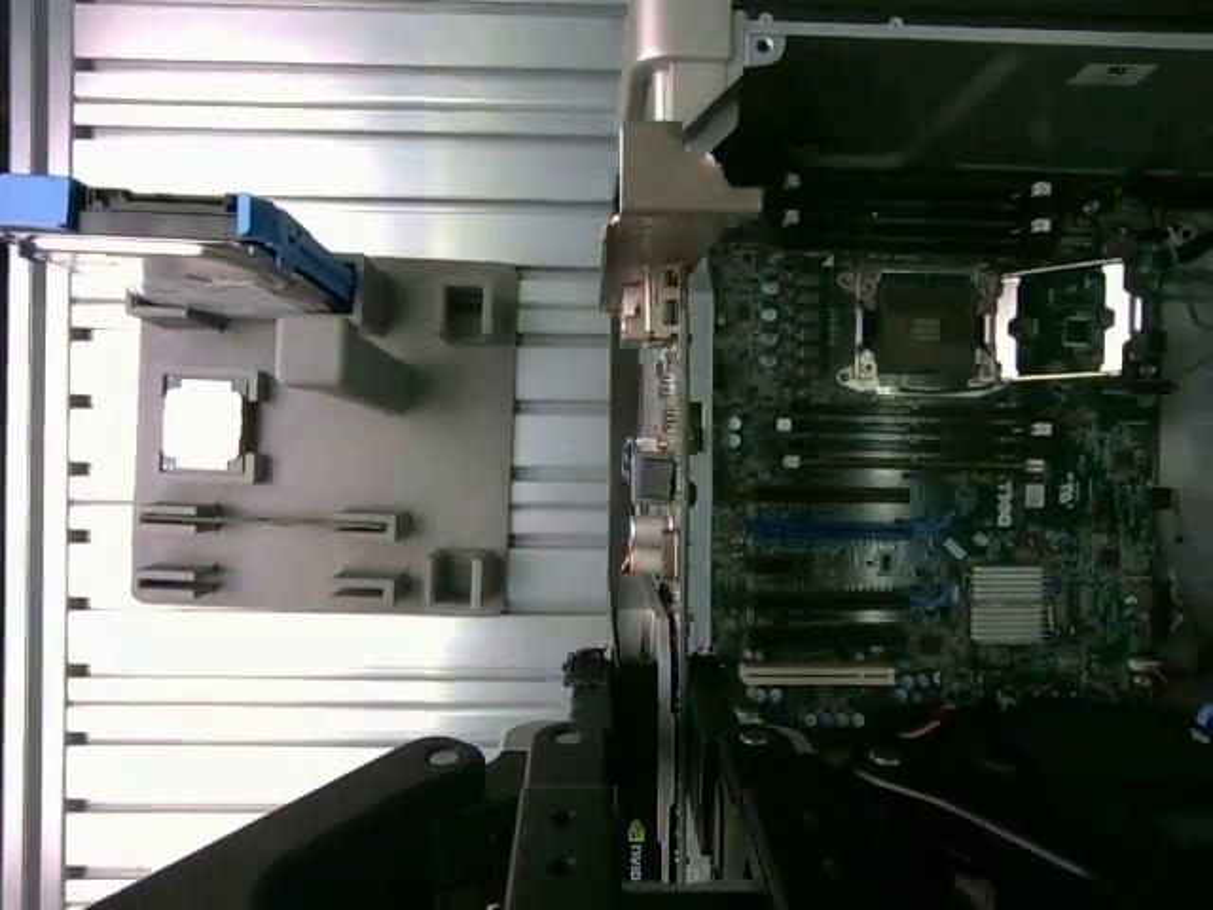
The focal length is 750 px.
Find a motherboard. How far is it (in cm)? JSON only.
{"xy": [933, 444], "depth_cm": 42.8}
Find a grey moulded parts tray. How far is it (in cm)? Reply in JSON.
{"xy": [347, 488], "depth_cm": 43.4}
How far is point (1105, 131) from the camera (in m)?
0.377
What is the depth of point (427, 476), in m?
0.436
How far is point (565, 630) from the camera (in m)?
0.443
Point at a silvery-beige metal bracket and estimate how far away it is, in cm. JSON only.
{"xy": [675, 194], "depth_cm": 11.9}
